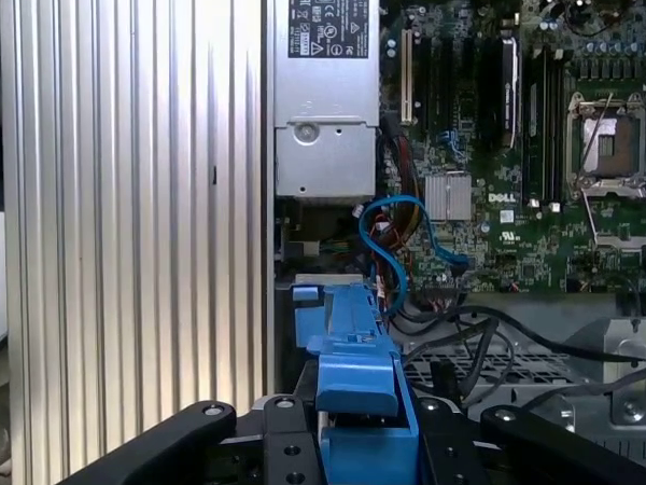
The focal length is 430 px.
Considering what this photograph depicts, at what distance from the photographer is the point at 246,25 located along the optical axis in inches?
16.79

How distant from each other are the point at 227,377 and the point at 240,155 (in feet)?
0.74

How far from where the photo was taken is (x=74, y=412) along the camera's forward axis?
1.388 ft

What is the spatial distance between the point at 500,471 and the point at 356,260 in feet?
0.87

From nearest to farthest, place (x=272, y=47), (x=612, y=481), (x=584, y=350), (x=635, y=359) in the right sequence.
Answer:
(x=612, y=481), (x=272, y=47), (x=635, y=359), (x=584, y=350)

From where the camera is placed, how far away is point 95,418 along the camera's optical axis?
0.42 meters

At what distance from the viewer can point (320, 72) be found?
26.3cm

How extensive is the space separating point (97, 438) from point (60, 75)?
14.54 inches

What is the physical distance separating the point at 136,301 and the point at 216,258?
0.09 metres

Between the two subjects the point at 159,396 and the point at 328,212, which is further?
the point at 159,396

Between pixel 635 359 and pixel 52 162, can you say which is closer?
pixel 635 359

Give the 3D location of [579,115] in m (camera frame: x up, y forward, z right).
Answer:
(0.122, 0.414, 0.248)

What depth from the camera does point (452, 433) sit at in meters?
0.10

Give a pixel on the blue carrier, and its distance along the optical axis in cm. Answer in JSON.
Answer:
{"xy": [353, 382], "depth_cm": 11.3}

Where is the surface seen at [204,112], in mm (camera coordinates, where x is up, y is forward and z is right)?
(130, 427, -120)

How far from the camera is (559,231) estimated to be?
1.378 ft

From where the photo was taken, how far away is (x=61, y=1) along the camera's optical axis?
42.1 cm

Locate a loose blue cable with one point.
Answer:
(398, 199)

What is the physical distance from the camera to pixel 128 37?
423mm
